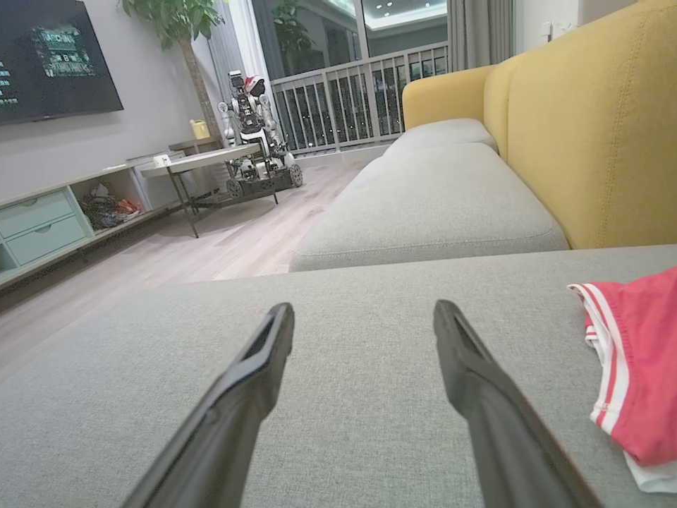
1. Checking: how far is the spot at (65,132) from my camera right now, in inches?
~95.6 inches.
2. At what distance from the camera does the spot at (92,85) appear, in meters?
~2.603 meters.
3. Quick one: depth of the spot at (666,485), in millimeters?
~165 millimeters.
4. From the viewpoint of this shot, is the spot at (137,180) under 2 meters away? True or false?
False.
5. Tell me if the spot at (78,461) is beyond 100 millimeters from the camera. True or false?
True.
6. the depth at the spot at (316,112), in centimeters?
~424.6 centimeters.
